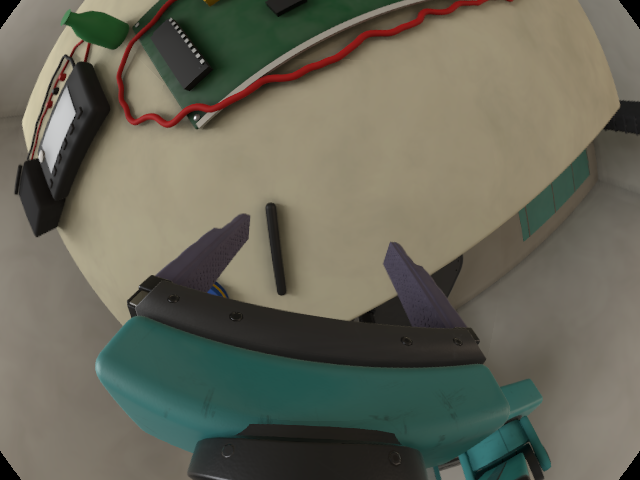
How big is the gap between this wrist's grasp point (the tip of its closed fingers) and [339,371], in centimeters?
15.7

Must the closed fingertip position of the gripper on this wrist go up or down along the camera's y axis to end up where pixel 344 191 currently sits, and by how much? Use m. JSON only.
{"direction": "up", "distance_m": 0.075}

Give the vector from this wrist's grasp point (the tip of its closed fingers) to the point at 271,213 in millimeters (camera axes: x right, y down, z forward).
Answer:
(-73, -41, 138)

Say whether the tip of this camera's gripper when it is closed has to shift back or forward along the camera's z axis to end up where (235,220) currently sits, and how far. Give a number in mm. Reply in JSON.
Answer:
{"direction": "back", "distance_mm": 30}

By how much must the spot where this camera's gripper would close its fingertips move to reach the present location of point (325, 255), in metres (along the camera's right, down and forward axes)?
(0.010, 0.026, 0.183)

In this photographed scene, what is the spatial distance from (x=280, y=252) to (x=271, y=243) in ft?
0.073

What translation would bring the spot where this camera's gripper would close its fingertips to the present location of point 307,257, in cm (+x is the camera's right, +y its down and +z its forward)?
(-2.0, 3.0, 18.4)

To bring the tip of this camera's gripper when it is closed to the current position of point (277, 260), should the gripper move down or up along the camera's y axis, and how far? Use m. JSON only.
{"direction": "down", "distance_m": 0.034}

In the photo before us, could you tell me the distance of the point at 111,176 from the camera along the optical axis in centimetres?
33.2

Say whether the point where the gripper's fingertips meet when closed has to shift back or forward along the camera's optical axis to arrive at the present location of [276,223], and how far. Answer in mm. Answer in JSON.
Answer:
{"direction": "forward", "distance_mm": 147}

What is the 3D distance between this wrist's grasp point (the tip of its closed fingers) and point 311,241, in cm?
17.4

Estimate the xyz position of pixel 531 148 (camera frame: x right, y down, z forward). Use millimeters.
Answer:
(433, -187, 304)

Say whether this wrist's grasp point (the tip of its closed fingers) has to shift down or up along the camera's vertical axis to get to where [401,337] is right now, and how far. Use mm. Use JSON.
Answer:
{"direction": "down", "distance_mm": 34}

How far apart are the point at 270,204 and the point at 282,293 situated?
0.159 metres

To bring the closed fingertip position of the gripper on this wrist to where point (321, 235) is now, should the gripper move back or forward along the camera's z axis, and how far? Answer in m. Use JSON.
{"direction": "forward", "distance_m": 0.170}

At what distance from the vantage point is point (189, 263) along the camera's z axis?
0.107 metres

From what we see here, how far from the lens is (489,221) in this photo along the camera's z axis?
36.4 centimetres

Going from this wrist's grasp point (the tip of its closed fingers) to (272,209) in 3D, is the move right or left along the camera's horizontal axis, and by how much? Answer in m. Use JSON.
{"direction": "left", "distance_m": 0.071}

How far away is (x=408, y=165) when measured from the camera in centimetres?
33.4
